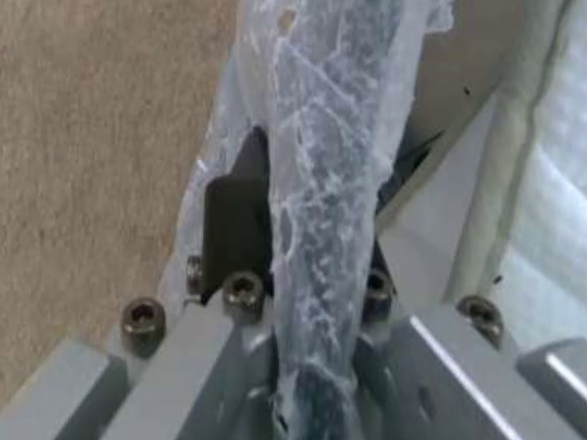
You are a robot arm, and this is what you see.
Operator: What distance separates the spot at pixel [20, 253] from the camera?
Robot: 33.1 centimeters
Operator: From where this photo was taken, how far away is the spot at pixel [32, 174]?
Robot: 34.1 centimeters
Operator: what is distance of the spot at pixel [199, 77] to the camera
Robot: 37.6 centimeters
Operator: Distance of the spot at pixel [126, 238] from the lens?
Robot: 34.8 centimeters
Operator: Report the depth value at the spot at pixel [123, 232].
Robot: 34.8 centimeters
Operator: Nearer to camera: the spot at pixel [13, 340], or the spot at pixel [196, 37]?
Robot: the spot at pixel [13, 340]
